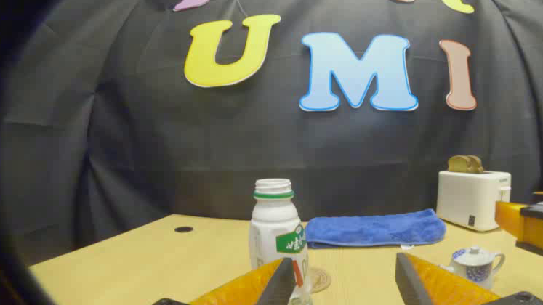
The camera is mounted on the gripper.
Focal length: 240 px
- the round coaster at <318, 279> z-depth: 33.8 cm
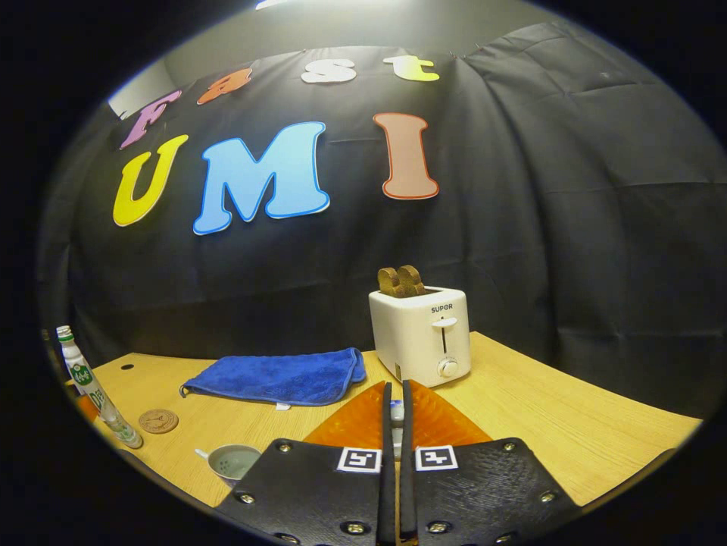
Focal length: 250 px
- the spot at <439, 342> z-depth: 31.5 cm
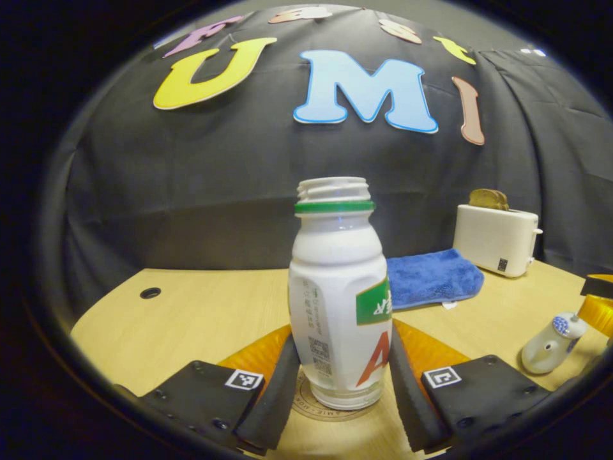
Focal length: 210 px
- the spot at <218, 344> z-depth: 22.9 cm
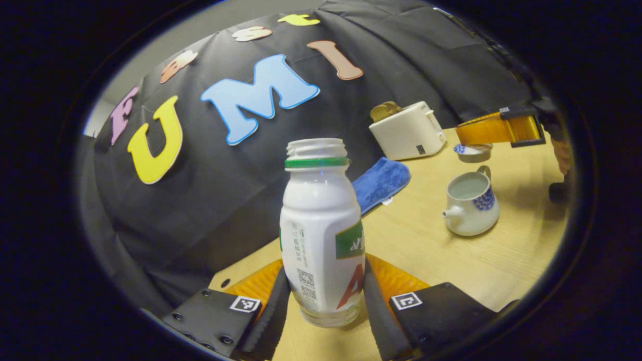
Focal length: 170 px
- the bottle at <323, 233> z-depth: 8.0 cm
